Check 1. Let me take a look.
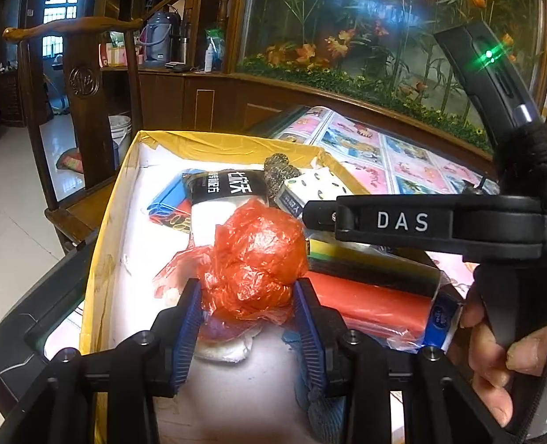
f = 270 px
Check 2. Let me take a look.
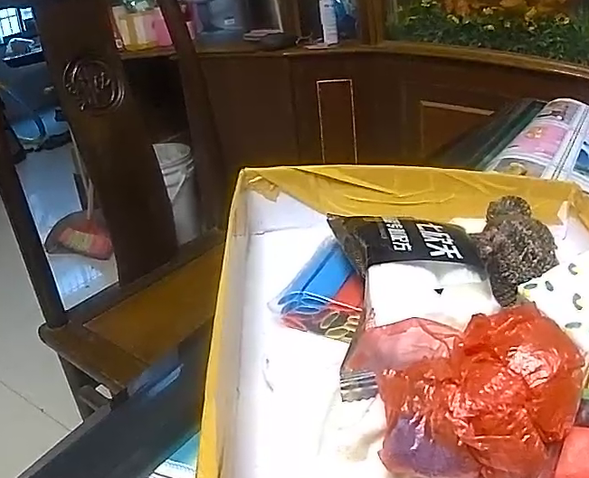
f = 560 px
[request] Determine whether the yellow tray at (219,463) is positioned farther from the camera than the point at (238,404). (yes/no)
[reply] No.
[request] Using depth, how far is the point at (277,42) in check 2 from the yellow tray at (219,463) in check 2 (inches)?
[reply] Best guess: 61.1 in.
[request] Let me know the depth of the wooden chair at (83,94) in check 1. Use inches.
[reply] Around 21.5 in.
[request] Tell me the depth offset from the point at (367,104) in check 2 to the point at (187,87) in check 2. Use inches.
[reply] Around -27.0 in, I think.
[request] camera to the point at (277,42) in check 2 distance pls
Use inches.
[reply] Around 61.3 in.
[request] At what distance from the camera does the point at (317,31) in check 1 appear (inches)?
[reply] Roughly 45.7 in from the viewpoint.
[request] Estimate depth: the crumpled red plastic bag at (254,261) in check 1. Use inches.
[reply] Somewhere near 4.5 in.
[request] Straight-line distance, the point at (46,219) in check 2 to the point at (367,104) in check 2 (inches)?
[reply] roughly 68.7 in
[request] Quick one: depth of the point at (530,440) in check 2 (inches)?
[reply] Somewhere near 5.7 in.
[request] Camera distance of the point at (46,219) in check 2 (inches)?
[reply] The depth is 101.0 in.
